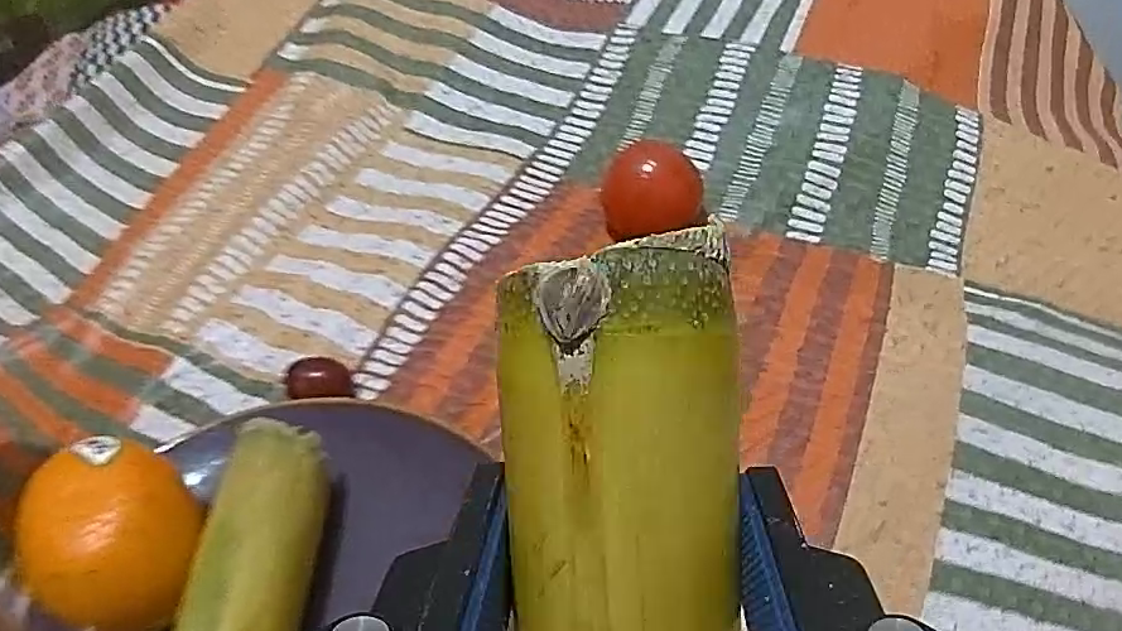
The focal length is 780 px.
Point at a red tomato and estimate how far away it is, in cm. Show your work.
Position in the image: (651, 191)
Endpoints: (601, 196), (699, 177)
Apparent size = sqrt((699 - 601)^2 + (196 - 177)^2) = 100 px
True size: about 4.5 cm
Distance from the camera = focal length * true size / apparent size = 780 * 4.5 / 100 = 35.1 cm
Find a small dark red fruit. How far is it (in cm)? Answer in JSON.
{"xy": [314, 379], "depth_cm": 27.8}
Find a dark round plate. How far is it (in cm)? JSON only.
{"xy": [399, 470], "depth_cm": 25.3}
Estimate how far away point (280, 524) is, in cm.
21.3
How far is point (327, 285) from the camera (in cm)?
32.7
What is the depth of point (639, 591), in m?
0.096
